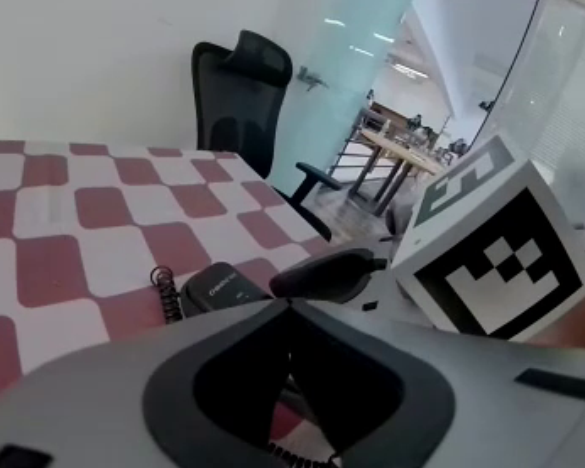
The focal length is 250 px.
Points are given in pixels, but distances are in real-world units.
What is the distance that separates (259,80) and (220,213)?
0.850 metres

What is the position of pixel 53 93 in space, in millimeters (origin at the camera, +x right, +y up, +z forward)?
(-785, 408, 552)

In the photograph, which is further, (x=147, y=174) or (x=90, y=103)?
(x=90, y=103)

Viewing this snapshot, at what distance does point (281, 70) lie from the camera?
953mm

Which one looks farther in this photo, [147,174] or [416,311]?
[147,174]

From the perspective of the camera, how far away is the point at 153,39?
2.168 ft

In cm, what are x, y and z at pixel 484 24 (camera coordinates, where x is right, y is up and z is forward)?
(185.4, 183.7, 153.2)

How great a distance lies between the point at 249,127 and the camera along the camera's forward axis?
1045 millimetres

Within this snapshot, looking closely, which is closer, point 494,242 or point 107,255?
point 494,242

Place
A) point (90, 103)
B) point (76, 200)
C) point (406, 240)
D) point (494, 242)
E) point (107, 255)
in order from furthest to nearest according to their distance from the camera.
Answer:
1. point (90, 103)
2. point (76, 200)
3. point (107, 255)
4. point (406, 240)
5. point (494, 242)

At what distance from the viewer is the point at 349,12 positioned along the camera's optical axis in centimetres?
108.4

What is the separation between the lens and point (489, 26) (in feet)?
4.929

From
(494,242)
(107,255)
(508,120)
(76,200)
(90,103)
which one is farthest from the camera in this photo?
(508,120)

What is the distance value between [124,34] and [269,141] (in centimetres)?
77.1

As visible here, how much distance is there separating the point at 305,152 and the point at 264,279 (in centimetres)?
149.1

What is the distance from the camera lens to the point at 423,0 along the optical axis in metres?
1.698

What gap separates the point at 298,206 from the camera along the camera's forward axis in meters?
1.213

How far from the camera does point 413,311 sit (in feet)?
0.387

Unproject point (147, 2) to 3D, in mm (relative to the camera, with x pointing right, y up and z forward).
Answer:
(-496, 749, 555)

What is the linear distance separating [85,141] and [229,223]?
0.822 metres

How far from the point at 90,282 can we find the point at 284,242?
0.858 ft

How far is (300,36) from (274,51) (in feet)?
0.988

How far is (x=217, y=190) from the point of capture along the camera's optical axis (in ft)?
1.391
